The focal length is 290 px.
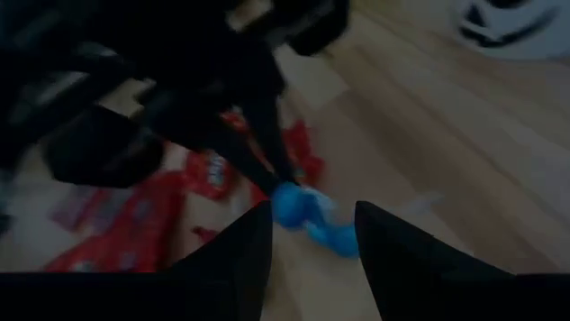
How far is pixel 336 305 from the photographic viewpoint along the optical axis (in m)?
0.183

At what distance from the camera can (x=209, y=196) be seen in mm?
271

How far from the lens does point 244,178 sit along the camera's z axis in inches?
10.61

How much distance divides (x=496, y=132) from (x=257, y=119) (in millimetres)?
169

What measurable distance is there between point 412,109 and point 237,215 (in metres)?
0.171

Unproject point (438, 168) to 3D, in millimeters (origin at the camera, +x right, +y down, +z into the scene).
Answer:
(108, 5, 204)

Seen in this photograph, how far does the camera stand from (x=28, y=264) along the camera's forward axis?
0.326 meters

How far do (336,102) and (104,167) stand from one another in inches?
7.71

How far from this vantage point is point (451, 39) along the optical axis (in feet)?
0.861

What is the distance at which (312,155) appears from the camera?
0.815 feet

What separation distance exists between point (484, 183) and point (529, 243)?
41mm

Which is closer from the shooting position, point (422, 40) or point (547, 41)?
point (547, 41)

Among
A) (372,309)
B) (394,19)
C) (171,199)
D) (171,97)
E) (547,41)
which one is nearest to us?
(171,97)

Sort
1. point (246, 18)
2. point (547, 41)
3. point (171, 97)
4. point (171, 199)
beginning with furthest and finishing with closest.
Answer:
point (246, 18), point (171, 199), point (547, 41), point (171, 97)

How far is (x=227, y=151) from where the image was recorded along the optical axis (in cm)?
15.5

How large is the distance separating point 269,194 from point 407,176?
113mm

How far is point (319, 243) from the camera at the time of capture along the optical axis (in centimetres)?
20.6

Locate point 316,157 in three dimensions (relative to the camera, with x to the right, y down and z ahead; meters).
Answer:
(0.027, -0.003, 0.247)

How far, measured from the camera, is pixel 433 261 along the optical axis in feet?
0.202

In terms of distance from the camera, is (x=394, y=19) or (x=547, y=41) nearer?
(x=547, y=41)

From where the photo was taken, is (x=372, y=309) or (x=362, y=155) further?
(x=362, y=155)

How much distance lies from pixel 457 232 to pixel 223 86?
164 millimetres

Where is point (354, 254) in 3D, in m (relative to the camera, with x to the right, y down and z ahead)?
(0.045, 0.062, 0.191)
